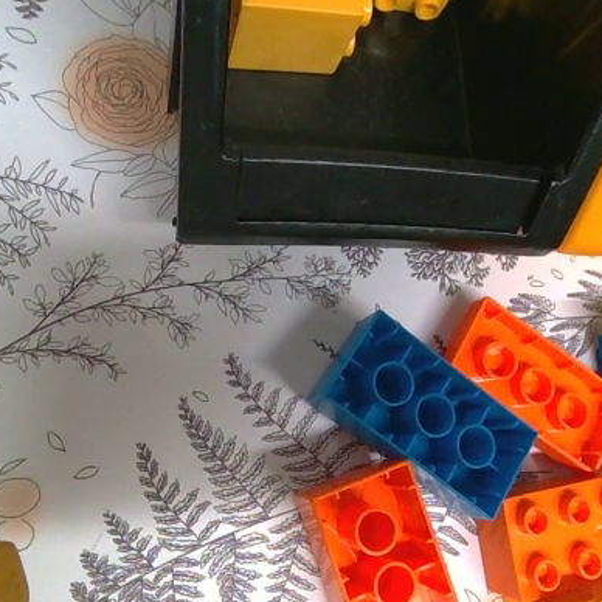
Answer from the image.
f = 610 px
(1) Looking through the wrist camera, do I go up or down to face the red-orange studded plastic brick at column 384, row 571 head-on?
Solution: down
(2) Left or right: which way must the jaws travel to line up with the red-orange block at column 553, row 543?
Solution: right
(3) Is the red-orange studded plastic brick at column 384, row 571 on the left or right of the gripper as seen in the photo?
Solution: right
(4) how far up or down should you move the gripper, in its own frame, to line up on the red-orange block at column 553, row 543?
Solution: down: 65 mm
